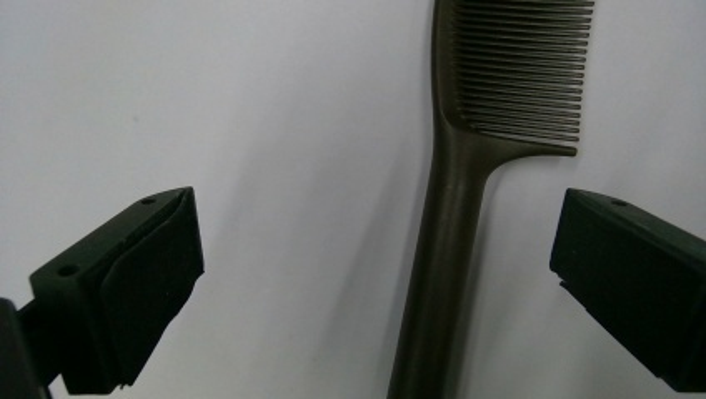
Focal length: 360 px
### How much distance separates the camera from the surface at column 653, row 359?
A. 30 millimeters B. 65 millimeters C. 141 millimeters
B

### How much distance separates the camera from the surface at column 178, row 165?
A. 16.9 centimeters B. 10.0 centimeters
A

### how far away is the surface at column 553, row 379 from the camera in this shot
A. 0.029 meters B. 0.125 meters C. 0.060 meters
B

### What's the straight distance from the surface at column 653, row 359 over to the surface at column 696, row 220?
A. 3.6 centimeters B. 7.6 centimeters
B

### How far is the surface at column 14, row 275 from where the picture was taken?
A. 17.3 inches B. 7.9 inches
B

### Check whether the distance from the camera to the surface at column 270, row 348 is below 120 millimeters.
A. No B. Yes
A

